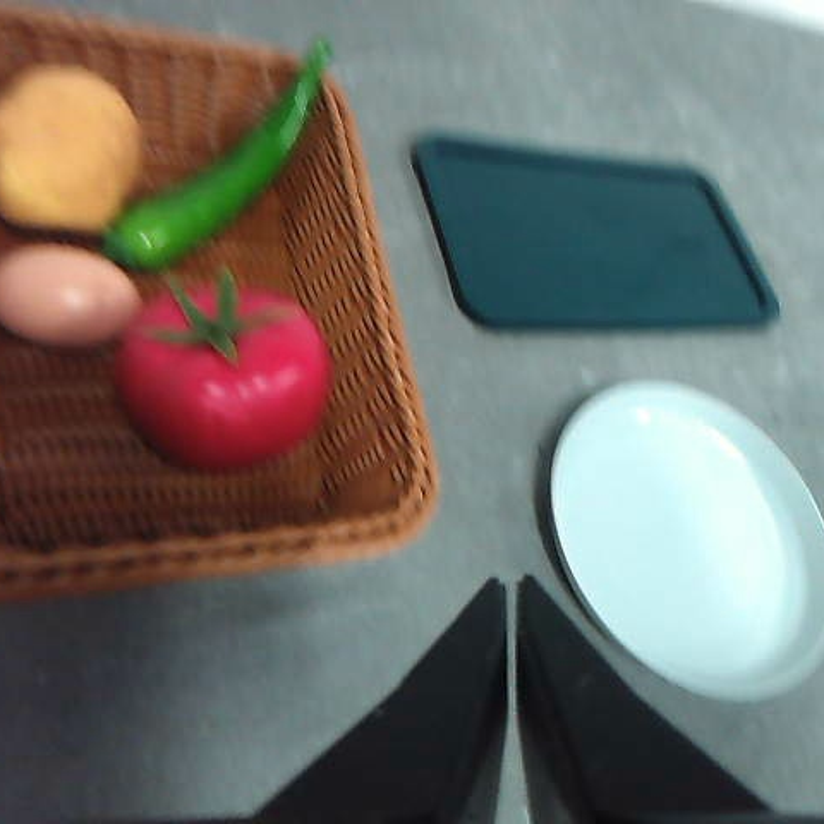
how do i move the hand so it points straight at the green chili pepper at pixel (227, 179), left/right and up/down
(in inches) Left 5.7 inches, up 1.7 inches.
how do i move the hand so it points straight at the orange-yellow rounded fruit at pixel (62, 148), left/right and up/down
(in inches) Left 7.6 inches, up 2.3 inches.
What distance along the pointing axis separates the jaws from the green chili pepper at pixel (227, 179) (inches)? 12.0 inches.
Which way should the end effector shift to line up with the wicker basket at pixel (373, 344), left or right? Left.
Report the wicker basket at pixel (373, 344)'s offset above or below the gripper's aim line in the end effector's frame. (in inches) Down 1.0 inches.
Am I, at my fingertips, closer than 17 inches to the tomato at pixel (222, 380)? Yes.
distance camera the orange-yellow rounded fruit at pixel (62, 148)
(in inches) 13.2 inches.
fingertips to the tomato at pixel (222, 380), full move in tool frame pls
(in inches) Left 4.4 inches, down 0.8 inches, forward 7.0 inches.
